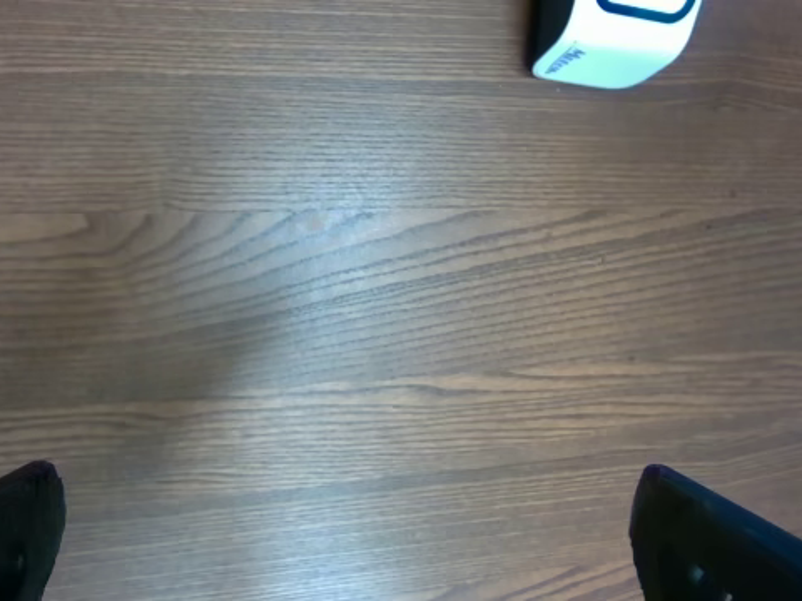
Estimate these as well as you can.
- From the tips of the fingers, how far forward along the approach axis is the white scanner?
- 314mm
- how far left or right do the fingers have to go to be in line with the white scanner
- 171mm to the right
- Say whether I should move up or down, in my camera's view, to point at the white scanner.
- Up
